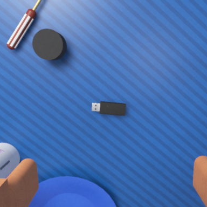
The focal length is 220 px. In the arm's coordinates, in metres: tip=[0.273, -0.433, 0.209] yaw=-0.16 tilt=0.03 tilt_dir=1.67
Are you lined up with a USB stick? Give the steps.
USB stick: at (109, 108)
Spot straight below the gripper: (116, 108)
Offset right in the picture ≈ -0.010 m
Offset up in the picture ≈ 0.000 m
Picture right, in the arm's axes = (cos(yaw), sin(yaw)) = (cos(-0.16), sin(-0.16)) = (0.987, -0.159)
Picture up, in the arm's axes = (-sin(yaw), cos(yaw)) = (0.159, 0.987)
Move = offset right × picture right + offset up × picture up = -0.010 × (0.987, -0.159) + 0.000 × (0.159, 0.987) = (-0.010, 0.002) m
Goal = tip + move = (0.273, -0.433) + (-0.010, 0.002) = (0.263, -0.431) m
Distance to move = √((-0.010)² + 0.002²) = 0.010 m
Lined up (within 0.02 m)? 0.010 < 0.02, so yes
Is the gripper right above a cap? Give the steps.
Cap: at (49, 44)
Spot straight below the gripper: (116, 108)
Offset right in the picture ≈ -0.087 m
Offset up in the picture ≈ 0.089 m
Picture right, in the arm's axes = (cos(yaw), sin(yaw)) = (cos(-0.16), sin(-0.16)) = (0.987, -0.159)
Picture up, in the arm's axes = (-sin(yaw), cos(yaw)) = (0.159, 0.987)
Move = offset right × picture right + offset up × picture up = -0.087 × (0.987, -0.159) + 0.089 × (0.159, 0.987) = (-0.072, 0.102) m
Goal = tip + move = (0.273, -0.433) + (-0.072, 0.102) = (0.201, -0.331) m
Distance to move = √((-0.072)² + 0.102²) = 0.125 m
Lined up (within 0.02 m)? 0.125 ≥ 0.02, so no
